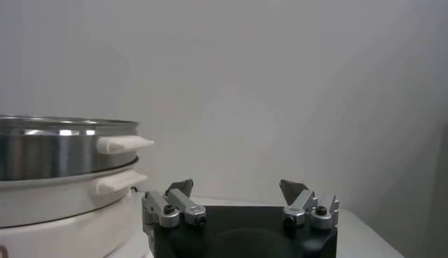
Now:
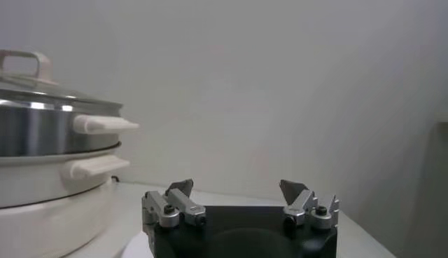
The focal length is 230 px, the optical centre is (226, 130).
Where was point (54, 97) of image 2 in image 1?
[79, 123]
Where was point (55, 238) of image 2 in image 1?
[85, 247]
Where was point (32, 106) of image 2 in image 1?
[61, 133]
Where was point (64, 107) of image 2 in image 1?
[87, 132]
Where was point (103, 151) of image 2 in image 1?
[123, 168]
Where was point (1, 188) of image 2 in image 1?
[40, 206]
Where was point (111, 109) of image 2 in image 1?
[129, 129]
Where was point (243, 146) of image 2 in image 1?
[252, 152]
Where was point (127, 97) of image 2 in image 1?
[141, 111]
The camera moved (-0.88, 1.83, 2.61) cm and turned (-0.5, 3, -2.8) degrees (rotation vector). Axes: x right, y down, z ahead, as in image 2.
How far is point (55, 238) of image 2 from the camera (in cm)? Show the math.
Same point in image 1: (85, 247)
Lens distortion: small
Without the rotation = (85, 247) rotated by (0.5, -3, 2.8) degrees = (63, 241)
Parallax in x = 63 − 55 = 8 px, too small to triangulate
Depth by eye ≈ 28.9 cm
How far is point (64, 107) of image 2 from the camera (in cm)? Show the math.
Same point in image 1: (87, 132)
Lens distortion: small
Without the rotation = (87, 132) rotated by (0.5, -3, 2.8) degrees = (70, 123)
Parallax in y = 123 − 107 = 16 px
Pixels from centre = 123 − 130 = -7 px
Depth = (focal length × move down − pixels from centre × move ahead) ÷ parallax = (230 × 1.83 − (-7) × 2.61) ÷ 16 = (420.9 − (-18.27)) ÷ 16 = 439.17 ÷ 16 = 27.4 cm
